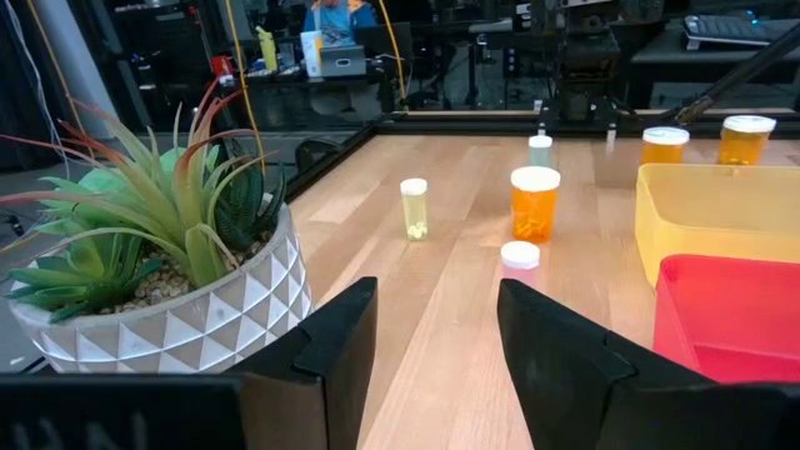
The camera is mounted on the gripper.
1. Please find the distance between the white cap located at (534, 179) and the gripper's fingertips. Answer in a sentence.
The distance separating the white cap located at (534, 179) from the fingertips is 12.1 inches.
2. Is the red bin located at (726, 298) at a distance of less than 4 inches from the tips of the gripper fingers? Write 1 for yes and 0 for no.
0
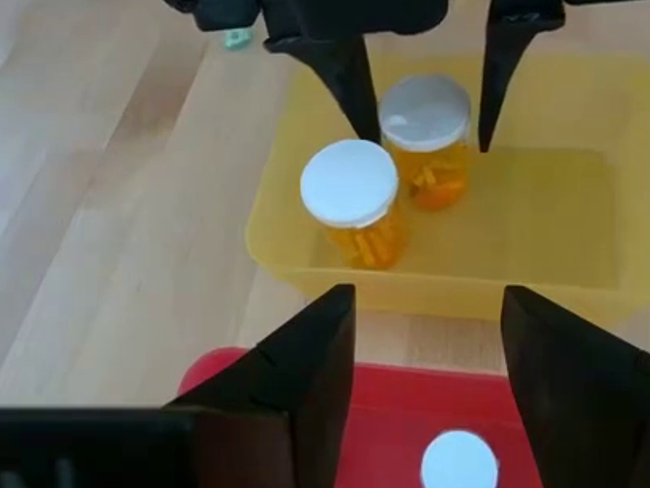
3. Please find the distance between the yellow bin located at (561, 224) and the gripper's fingertips. Answer in a sentence.
The distance separating the yellow bin located at (561, 224) from the fingertips is 7.8 inches.
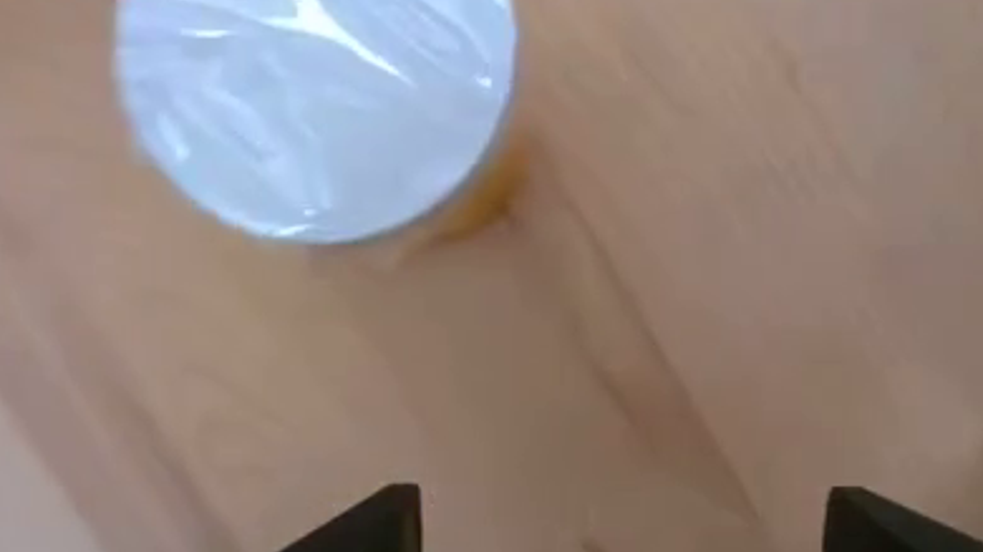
4. Please find the distance between the large white cap located at (316, 34) and the gripper's fingertips. Answer in a sentence.
The distance separating the large white cap located at (316, 34) from the fingertips is 2.7 inches.
